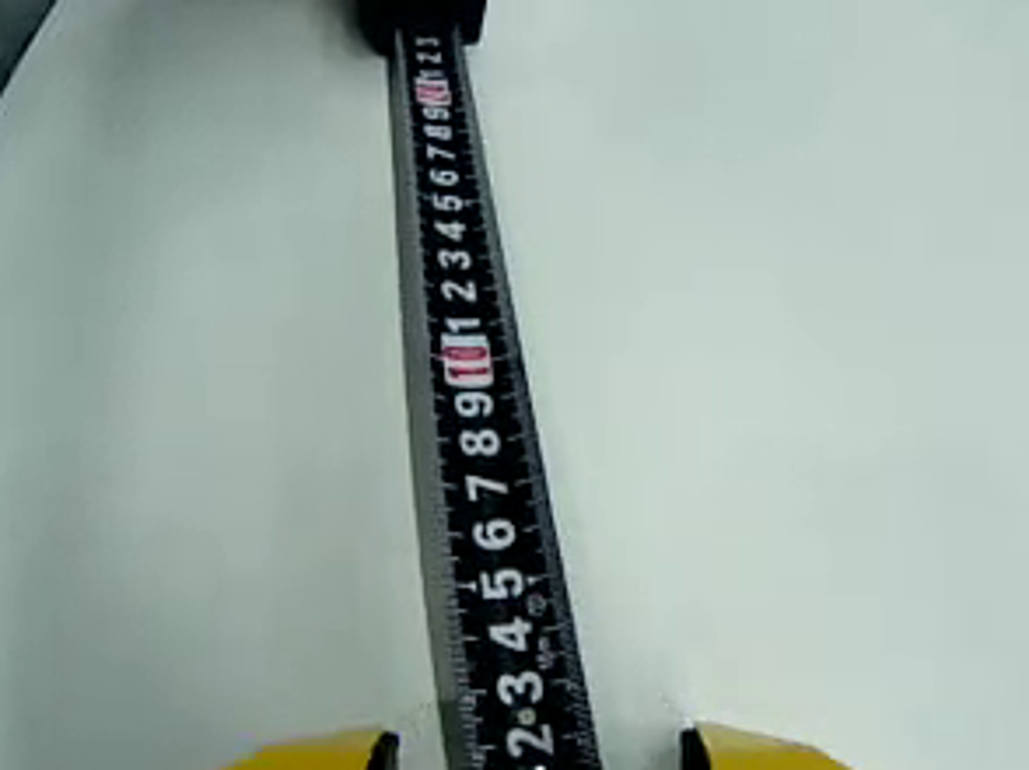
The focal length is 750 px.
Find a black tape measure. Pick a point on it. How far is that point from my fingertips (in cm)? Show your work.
Where the fingertips would meet: pixel (537, 726), depth ≈ 12.5 cm
Black tape measure: pixel (512, 684), depth ≈ 12.9 cm
Ahead = object depth - fingertip depth = 12.9 - 12.5 = 0.4 cm
Right of the fingertips ≈ -0.5 cm
Down from the fingertips ≈ -0.7 cm
Distance = sqrt(ahead^2 + right^2 + down^2) = sqrt(0.4^2 + (-0.5)^2 + (-0.7)^2) = 0.9 cm
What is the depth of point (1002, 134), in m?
0.221
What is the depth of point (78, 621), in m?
0.141
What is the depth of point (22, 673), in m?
0.134
